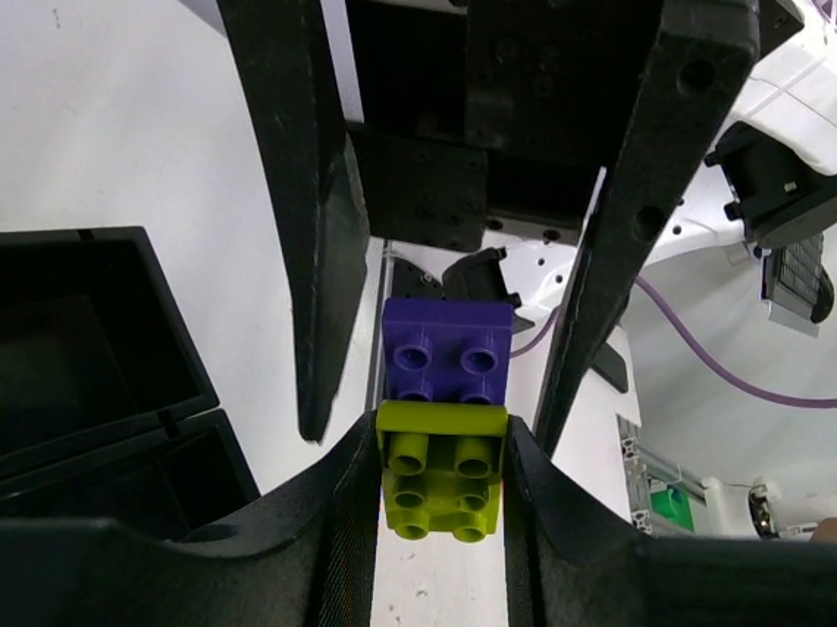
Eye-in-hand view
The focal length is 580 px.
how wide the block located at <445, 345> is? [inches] ~1.2 inches
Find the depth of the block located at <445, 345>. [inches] ~5.4 inches
